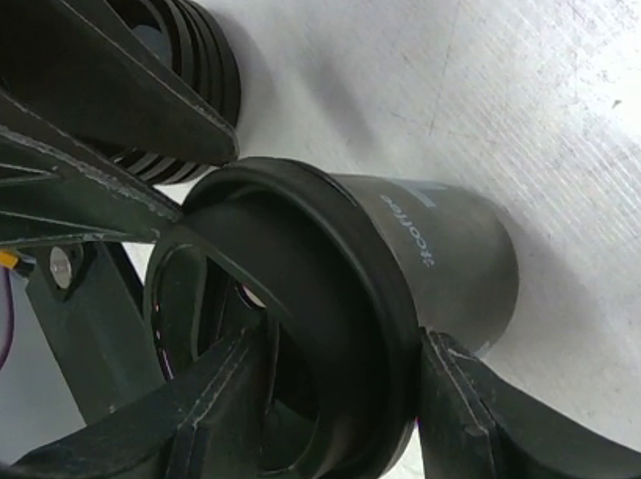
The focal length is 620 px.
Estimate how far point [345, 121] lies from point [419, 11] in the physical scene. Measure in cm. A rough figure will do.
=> Close to 5 centimeters.
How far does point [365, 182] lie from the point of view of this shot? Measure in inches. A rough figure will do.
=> It's about 6 inches away.
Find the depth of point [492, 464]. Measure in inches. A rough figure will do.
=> That's 3 inches.
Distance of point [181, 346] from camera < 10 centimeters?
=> no
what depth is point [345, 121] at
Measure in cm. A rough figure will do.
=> Roughly 25 centimeters from the viewpoint.
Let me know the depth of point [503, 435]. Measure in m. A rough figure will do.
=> Around 0.08 meters.
